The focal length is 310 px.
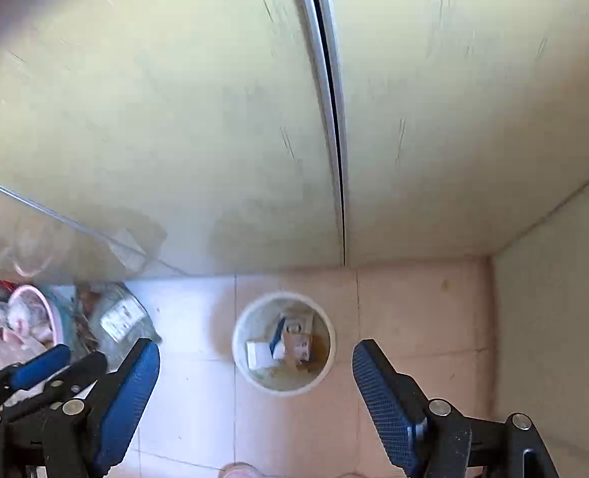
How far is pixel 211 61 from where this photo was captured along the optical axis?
128 millimetres

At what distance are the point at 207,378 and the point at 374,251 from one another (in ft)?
1.509

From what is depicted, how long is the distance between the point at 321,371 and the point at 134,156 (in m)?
0.476

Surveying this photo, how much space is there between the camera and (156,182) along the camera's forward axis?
0.237 meters

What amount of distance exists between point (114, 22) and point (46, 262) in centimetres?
53.5

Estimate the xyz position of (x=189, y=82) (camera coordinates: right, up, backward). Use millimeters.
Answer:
(-51, 83, -139)

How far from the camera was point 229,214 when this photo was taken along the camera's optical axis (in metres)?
0.316

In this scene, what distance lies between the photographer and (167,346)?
26.09 inches

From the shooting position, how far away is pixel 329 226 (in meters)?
0.365

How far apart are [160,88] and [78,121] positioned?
61 millimetres

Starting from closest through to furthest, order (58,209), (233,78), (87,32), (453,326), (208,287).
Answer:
(87,32), (233,78), (58,209), (453,326), (208,287)

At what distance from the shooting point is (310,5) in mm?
102

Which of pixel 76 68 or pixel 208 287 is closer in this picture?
pixel 76 68

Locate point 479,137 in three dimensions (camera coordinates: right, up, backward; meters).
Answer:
(0.136, 0.075, -0.188)

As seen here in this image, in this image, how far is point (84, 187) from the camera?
224 millimetres

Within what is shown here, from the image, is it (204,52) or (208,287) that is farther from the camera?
(208,287)

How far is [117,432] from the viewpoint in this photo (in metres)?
0.062

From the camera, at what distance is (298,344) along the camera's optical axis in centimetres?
52.1

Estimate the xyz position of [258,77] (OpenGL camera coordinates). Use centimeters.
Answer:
(-1.6, 8.4, -14.3)

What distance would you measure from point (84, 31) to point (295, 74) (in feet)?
0.343

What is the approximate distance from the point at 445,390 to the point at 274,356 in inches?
14.83

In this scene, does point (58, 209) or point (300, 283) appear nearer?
point (58, 209)

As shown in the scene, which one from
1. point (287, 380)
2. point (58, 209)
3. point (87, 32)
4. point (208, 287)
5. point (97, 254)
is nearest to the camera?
point (87, 32)
